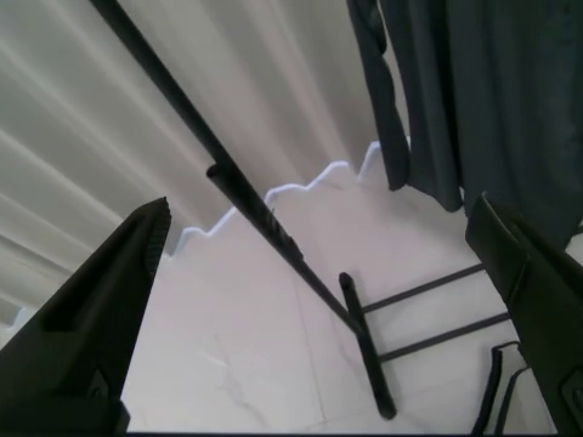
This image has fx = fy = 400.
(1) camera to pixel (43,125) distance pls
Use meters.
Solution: 1.078 meters
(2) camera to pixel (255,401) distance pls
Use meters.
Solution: 1.086 meters
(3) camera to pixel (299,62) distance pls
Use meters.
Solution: 1.092 meters
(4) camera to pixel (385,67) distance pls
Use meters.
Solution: 0.603 meters
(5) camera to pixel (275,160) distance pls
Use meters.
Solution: 1.389 meters
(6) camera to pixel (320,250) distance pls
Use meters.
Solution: 1.288 meters
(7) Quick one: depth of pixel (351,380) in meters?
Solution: 1.020 meters
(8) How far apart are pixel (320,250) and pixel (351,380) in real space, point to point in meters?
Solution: 0.420 meters
